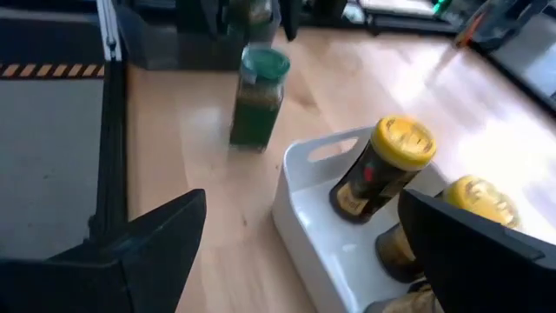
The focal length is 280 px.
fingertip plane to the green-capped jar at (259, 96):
0.155 m.
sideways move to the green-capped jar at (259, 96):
0.026 m to the left.
